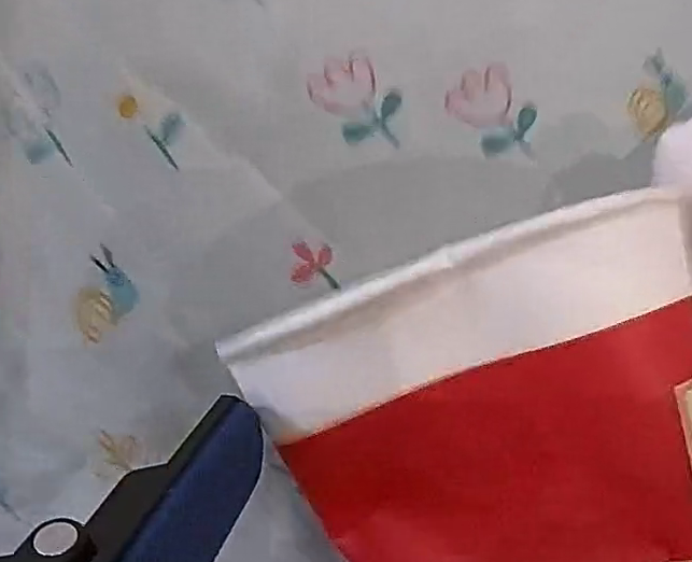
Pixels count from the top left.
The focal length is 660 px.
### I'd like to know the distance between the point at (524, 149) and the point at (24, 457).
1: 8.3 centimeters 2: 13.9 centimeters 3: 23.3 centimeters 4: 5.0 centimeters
2

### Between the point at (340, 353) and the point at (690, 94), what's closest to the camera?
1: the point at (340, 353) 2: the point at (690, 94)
1

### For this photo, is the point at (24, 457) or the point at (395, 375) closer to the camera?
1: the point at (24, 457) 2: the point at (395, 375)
2

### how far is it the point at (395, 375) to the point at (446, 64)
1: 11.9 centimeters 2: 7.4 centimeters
2

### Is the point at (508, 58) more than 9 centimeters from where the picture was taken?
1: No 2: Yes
2

